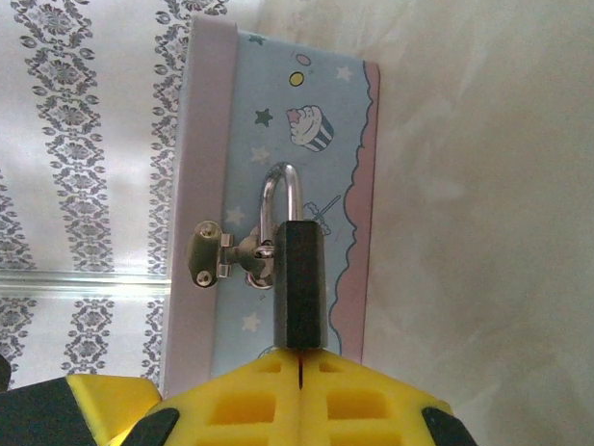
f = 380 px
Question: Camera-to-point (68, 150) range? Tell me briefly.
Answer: I'd say 510 millimetres.

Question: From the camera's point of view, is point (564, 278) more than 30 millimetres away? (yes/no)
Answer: Yes.

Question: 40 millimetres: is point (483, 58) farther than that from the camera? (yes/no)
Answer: Yes.

